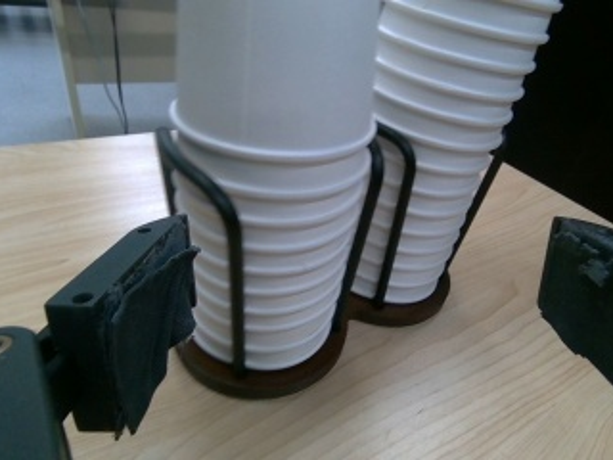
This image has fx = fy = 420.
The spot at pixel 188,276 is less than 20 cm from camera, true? Yep
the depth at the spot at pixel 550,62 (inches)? 41.9 in
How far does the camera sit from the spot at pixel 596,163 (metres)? 1.023 m
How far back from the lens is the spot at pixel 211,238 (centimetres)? 17.7 cm
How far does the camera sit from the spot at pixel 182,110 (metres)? 0.160 m
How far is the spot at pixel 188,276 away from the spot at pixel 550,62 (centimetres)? 126.3 cm
